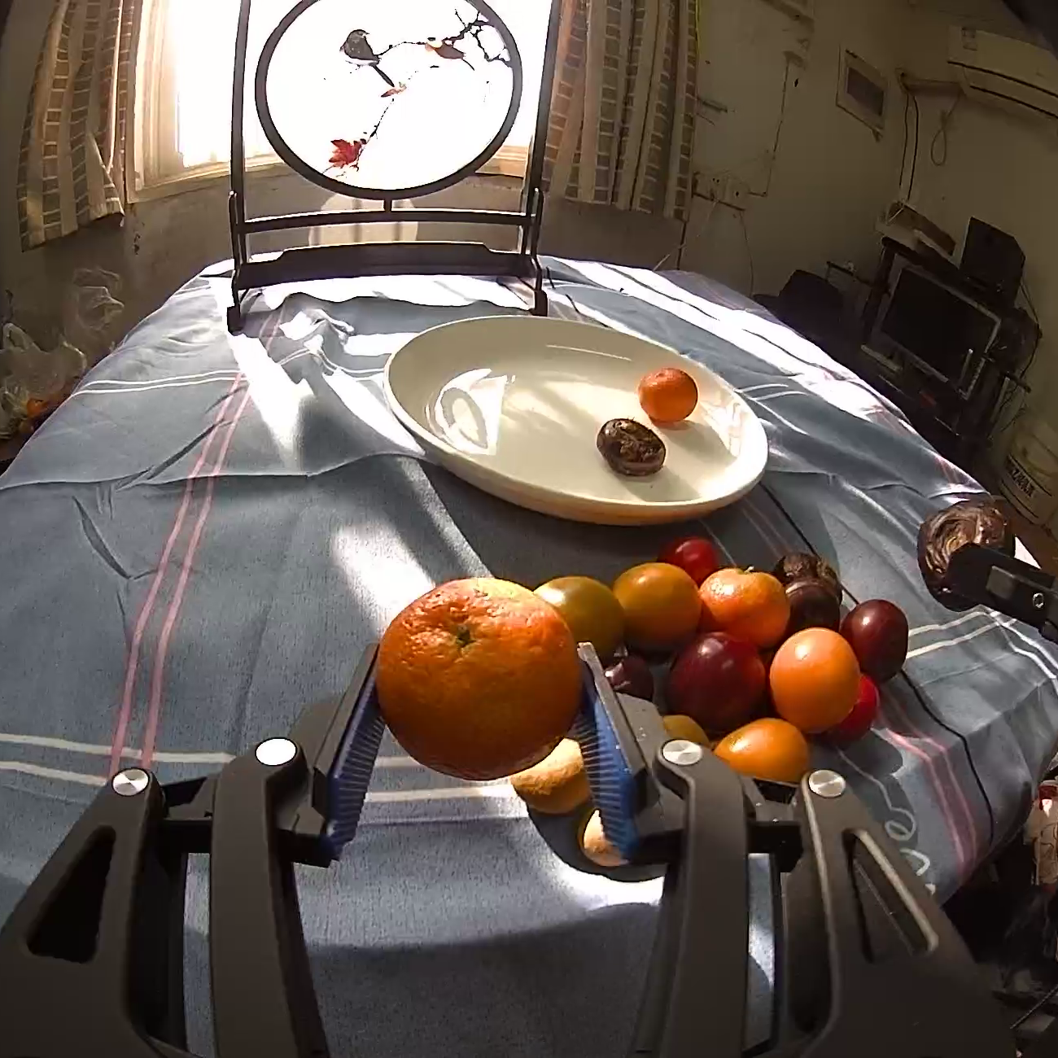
is a 8 cm opening between the fingers wide enough for the orange @ (x=475, y=677)?
=> Yes.
If the orange @ (x=475, y=677) were pushed to the white plate @ (x=512, y=398), would it move closer to the viewer or farther from the viewer?
=> farther
the move from the dark wrinkled fruit @ (x=629, y=446) to the orange @ (x=475, y=677) in camera left/right, up/down, forward/back? Use cm.
=> 8.8 left, 7.8 down and 18.7 back
Within the camera frame, is the orange @ (x=475, y=677) situated up or down from the white plate @ (x=512, y=398)?
=> down
